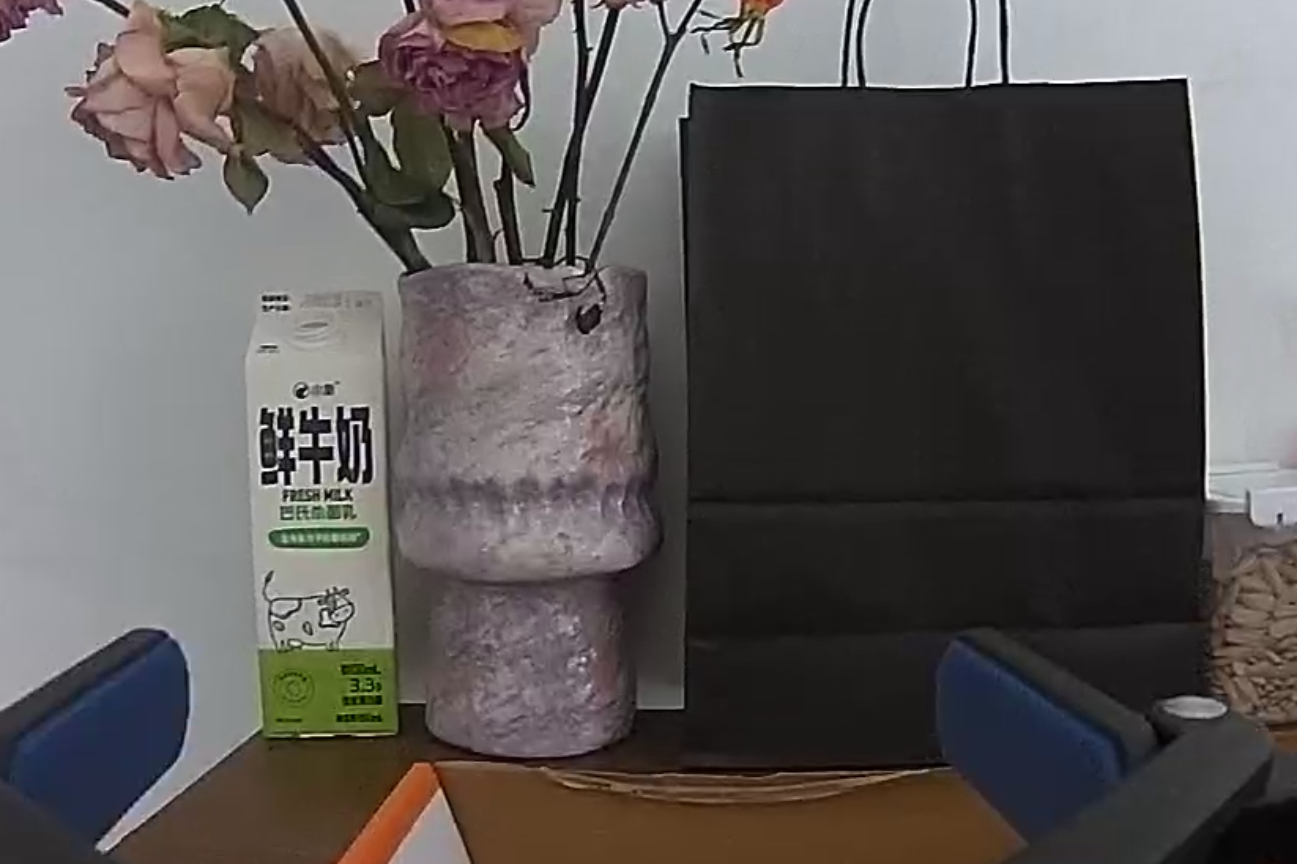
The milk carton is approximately 7.0 cm in width.
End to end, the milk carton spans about 23.5 cm.
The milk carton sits 59.3 cm from the camera.
